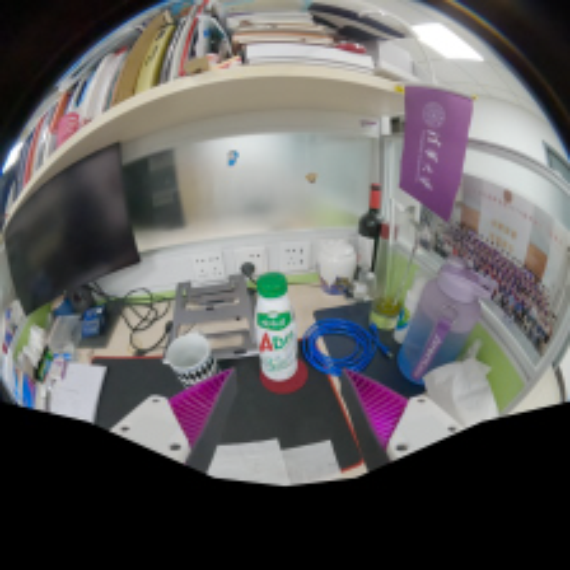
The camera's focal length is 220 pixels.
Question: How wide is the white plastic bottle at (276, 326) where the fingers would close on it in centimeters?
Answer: 4.8 centimetres

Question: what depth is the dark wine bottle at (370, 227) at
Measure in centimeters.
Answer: 52.0 centimetres

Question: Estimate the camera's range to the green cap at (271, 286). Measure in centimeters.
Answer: 27.3 centimetres

